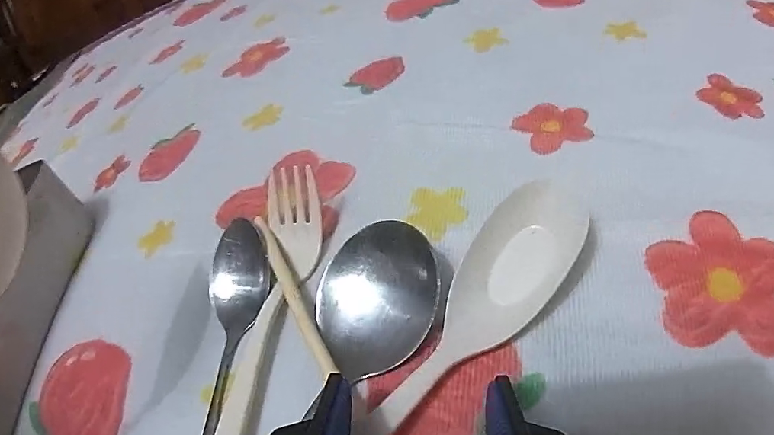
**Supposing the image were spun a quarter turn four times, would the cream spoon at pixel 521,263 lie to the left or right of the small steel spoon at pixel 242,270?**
right

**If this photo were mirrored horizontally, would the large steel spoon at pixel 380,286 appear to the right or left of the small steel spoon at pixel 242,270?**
left

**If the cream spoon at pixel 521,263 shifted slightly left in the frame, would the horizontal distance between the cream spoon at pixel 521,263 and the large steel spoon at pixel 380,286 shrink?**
yes

